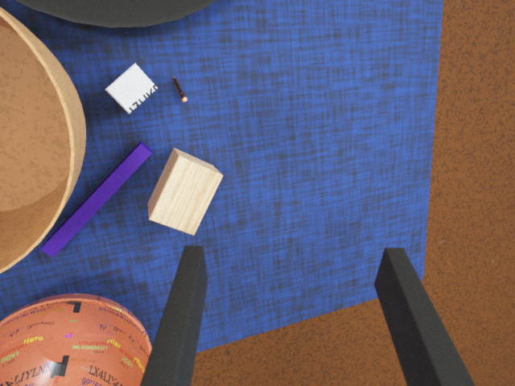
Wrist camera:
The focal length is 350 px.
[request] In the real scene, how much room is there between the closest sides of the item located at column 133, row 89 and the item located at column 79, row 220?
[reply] ~0.8 inches
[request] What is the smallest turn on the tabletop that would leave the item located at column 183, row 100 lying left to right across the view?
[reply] ~67 deg
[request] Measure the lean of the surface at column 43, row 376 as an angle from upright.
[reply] ~44 deg
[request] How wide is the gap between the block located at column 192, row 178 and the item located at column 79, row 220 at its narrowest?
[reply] ~0.5 inches
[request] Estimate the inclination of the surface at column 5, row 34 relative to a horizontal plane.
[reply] ~0 deg
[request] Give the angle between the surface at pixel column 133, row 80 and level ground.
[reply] ~0 deg
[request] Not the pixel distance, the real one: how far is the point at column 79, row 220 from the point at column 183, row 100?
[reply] ~4.1 inches
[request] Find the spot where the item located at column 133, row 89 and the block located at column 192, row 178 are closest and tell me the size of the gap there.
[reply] ~1.4 inches
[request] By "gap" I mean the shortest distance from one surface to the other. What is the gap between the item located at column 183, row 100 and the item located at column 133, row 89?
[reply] ~0.5 inches
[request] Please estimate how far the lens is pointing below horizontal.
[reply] ~66 deg
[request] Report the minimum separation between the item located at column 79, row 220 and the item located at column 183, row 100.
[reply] ~1.5 inches
